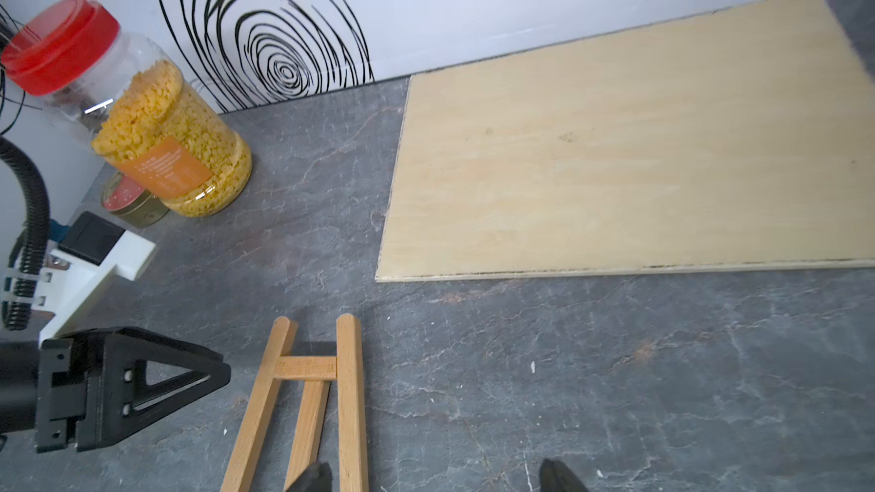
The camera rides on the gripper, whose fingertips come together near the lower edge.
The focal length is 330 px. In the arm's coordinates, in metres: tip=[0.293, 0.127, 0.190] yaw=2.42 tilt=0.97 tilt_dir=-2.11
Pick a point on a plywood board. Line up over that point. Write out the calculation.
Plywood board: pixel (701, 143)
Spot straight below the gripper: (496, 477)
Gap right in the picture ≈ 0.211 m
Gap up in the picture ≈ 0.260 m
Picture right, in the arm's axes = (cos(yaw), sin(yaw)) = (cos(2.42), sin(2.42)) = (-0.751, 0.661)
Picture up, in the arm's axes = (-sin(yaw), cos(yaw)) = (-0.661, -0.751)
Move = gap right × picture right + gap up × picture up = 0.211 × (-0.751, 0.661) + 0.260 × (-0.661, -0.751) = (-0.330, -0.056) m
New position = tip + move = (0.293, 0.127) + (-0.330, -0.056) = (-0.037, 0.071) m
Length of the move = √((-0.330)² + (-0.056)²) = 0.335 m
Lined up already (within 0.02 m)? 0.335 ≥ 0.02, so no
